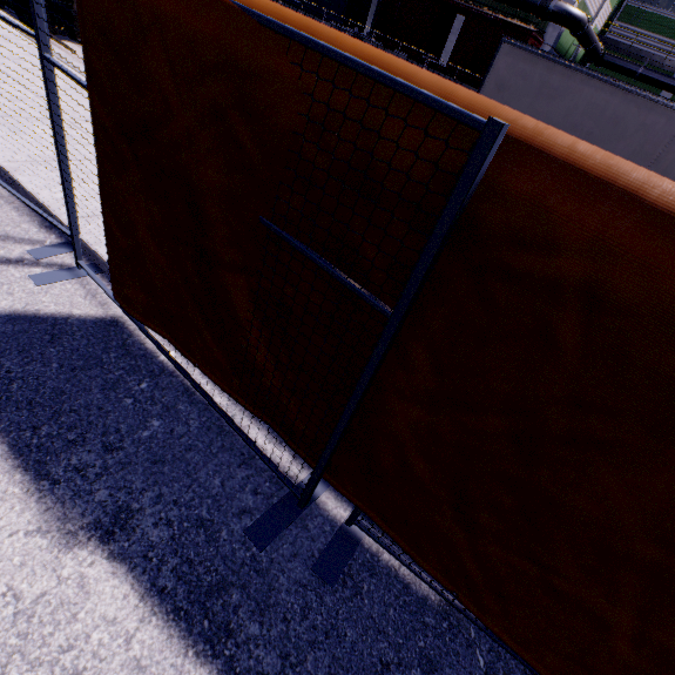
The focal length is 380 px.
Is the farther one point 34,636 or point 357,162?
point 34,636

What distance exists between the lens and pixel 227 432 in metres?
2.66

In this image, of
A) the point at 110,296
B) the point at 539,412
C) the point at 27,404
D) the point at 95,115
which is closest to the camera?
the point at 539,412

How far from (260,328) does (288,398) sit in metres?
0.41

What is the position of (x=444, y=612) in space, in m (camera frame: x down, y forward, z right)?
(1.65, 2.18, 0.64)

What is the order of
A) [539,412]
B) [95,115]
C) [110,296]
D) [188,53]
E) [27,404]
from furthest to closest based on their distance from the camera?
[110,296], [27,404], [95,115], [188,53], [539,412]

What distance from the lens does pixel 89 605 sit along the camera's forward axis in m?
1.77

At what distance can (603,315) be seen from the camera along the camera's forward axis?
1080mm

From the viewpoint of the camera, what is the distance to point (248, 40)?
4.59ft

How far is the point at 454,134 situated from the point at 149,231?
1806mm

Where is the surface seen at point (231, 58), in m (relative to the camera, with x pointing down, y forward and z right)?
(-1.04, 1.46, -0.39)

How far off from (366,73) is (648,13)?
51134 mm

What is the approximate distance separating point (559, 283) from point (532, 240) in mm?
154

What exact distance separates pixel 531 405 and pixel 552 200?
0.68 meters

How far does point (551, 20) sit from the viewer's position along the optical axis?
25118 mm

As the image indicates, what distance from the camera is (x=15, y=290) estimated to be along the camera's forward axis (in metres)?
3.06

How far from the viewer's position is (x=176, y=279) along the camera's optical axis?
2284 millimetres

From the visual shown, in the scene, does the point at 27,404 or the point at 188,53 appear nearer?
the point at 188,53

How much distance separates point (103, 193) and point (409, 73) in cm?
199

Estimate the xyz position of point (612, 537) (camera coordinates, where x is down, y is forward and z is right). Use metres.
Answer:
(0.73, 1.31, 1.00)

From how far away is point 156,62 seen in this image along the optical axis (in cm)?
168

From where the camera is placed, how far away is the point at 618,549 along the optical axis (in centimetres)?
132

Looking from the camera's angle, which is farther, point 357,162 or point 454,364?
point 454,364
